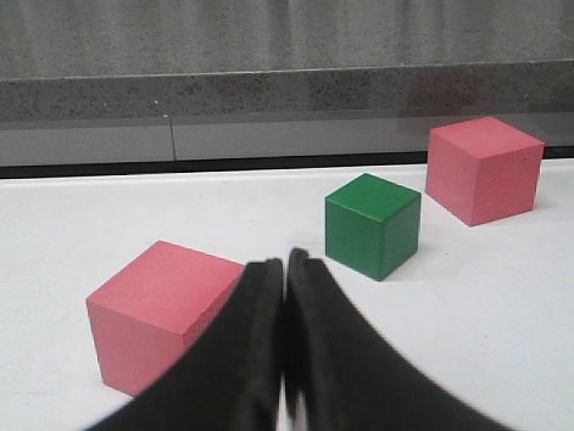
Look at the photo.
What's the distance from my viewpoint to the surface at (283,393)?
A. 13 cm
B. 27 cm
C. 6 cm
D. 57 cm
A
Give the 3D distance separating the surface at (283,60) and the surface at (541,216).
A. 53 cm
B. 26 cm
B
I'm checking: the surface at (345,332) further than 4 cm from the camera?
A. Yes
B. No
A
